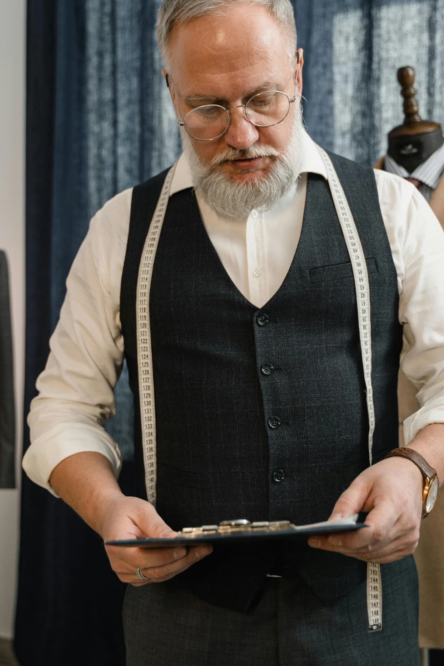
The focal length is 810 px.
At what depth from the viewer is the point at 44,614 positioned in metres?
2.77

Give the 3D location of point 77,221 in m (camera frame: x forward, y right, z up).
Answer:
(2.67, -0.48, 0.37)

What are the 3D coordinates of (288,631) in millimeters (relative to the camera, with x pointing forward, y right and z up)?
(1162, 93, -419)

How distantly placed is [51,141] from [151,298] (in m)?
1.60

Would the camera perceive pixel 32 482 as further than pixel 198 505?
Yes

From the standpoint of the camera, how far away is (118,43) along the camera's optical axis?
8.39ft

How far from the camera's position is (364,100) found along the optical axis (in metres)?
2.26

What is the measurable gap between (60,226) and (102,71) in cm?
52

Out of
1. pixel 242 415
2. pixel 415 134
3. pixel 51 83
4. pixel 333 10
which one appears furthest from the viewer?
pixel 51 83

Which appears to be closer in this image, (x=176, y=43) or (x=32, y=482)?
(x=176, y=43)

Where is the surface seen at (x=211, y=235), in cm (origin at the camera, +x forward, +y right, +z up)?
(128, -2, 15)

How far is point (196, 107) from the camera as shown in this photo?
1207mm

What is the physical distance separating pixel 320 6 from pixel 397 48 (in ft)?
0.84

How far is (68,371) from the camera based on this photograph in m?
1.31

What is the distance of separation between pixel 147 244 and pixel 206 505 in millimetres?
410

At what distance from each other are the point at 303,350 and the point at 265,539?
10.6 inches

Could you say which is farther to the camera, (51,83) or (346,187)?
(51,83)

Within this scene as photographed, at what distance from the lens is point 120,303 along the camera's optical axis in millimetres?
1285

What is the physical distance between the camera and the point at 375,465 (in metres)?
1.09

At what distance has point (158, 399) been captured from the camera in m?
1.25

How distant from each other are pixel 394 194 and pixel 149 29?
1.54m

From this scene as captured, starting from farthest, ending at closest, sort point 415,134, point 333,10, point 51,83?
point 51,83
point 333,10
point 415,134

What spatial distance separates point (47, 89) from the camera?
267 cm
